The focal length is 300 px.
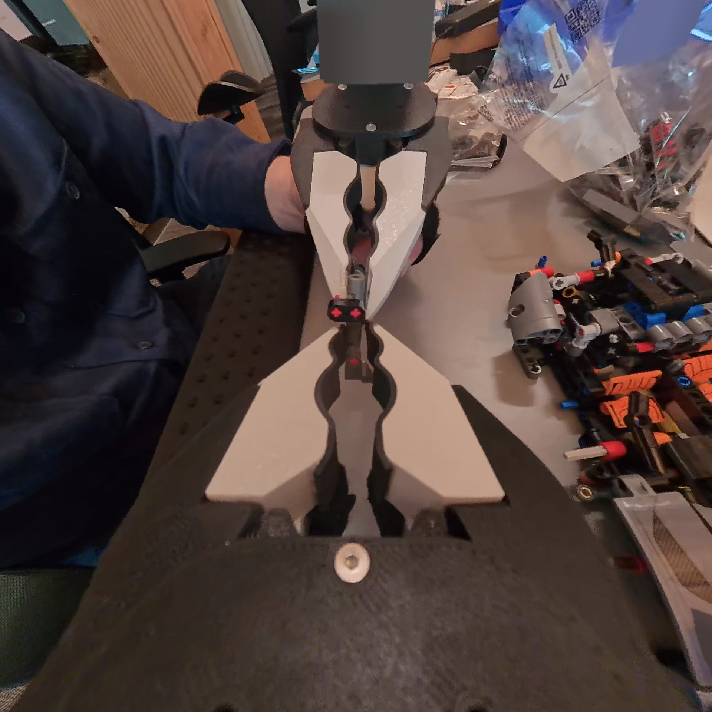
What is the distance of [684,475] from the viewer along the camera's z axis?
5.02 inches

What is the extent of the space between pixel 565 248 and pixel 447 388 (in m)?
0.247

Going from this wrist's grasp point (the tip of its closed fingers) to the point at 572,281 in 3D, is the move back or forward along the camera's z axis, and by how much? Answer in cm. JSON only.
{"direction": "forward", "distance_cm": 3.0}

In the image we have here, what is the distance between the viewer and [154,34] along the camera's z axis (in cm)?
49.5

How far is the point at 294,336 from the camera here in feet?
0.873

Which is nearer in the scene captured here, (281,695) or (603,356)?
(281,695)

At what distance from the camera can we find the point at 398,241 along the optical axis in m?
0.146

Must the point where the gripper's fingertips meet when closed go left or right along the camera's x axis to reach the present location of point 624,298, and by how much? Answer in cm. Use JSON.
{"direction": "right", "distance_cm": 14.9}

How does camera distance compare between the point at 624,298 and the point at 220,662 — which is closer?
the point at 220,662

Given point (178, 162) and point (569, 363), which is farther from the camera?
point (178, 162)

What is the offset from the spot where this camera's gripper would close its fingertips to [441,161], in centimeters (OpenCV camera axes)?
(4.6, -9.0, 0.9)

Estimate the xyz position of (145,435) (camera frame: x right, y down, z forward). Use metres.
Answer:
(-0.215, 0.082, 0.305)

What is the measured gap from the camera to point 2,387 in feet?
0.727

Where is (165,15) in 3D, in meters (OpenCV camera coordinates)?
(-0.303, -0.543, 0.476)

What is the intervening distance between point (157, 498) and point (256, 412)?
2.9cm

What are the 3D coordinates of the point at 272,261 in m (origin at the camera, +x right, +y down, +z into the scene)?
(-0.087, -0.098, 0.312)

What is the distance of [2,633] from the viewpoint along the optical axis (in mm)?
273

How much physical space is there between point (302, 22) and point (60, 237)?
45.22 inches

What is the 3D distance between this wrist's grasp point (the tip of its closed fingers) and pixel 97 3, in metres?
0.743

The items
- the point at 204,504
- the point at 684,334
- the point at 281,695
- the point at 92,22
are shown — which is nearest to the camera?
the point at 281,695

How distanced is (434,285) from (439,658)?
0.858ft

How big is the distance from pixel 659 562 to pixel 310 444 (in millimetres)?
137

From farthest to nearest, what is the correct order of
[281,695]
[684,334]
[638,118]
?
[638,118]
[684,334]
[281,695]

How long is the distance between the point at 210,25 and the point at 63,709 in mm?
860

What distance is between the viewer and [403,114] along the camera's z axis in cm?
17.0

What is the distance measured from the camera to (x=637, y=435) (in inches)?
5.42

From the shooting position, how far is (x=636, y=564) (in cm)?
13.0
